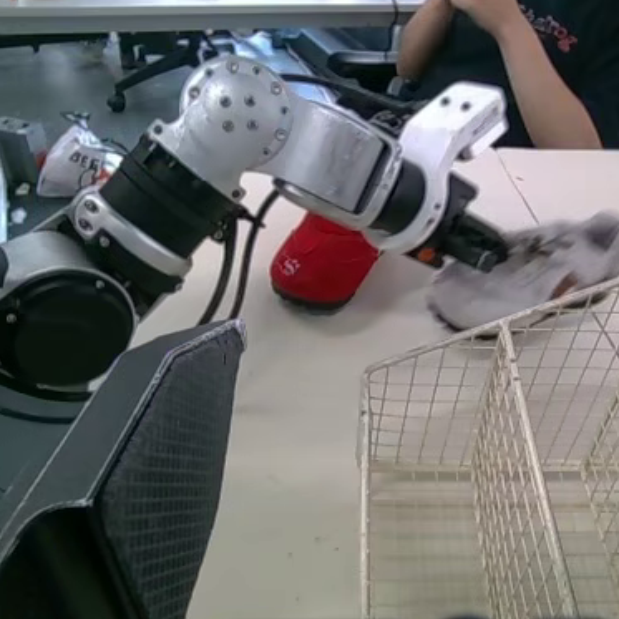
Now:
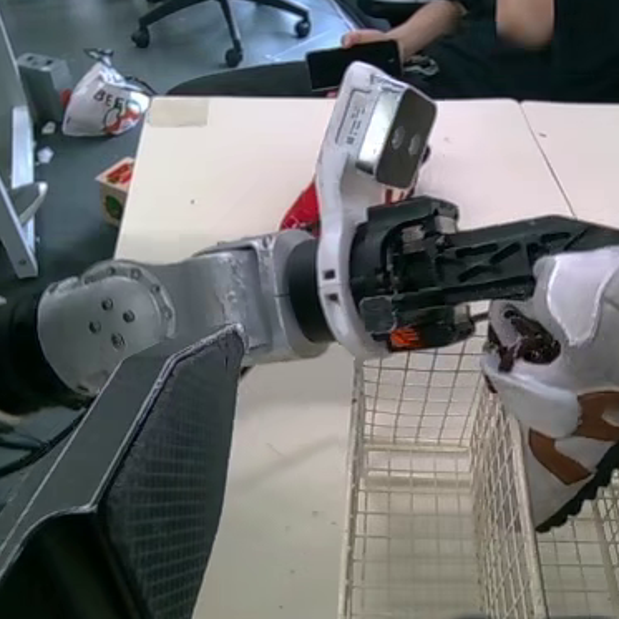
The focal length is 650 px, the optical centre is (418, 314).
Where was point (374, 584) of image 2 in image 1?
[384, 605]
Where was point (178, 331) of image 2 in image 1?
hidden
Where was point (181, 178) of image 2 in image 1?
hidden
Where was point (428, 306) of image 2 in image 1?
moved
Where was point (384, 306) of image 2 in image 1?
moved
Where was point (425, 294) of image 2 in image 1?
moved
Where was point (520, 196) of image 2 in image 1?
hidden
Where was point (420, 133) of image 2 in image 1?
moved
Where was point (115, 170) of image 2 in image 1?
hidden
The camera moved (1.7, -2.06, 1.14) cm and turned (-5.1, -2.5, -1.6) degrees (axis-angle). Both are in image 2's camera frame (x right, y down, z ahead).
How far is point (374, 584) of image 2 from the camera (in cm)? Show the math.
In image 1: (384, 605)
Lens distortion: small
With the camera's turn undone = (384, 605) rotated by (5.1, 2.5, 1.6) degrees = (406, 537)
Disparity in y = 537 - 584 = -47 px
Pixels from centre = 537 - 314 = 223 px
Depth = (focal length × move down - pixels from centre × move ahead) / disparity = (650 × (-2.06) - 223 × 1.14) / (-47) = (-1339 - 254.22) / (-47) = -1593.22 / (-47) = 33.9 cm
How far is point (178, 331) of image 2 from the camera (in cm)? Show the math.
In image 1: hidden, so can't triangulate
Depth ≈ 27.8 cm
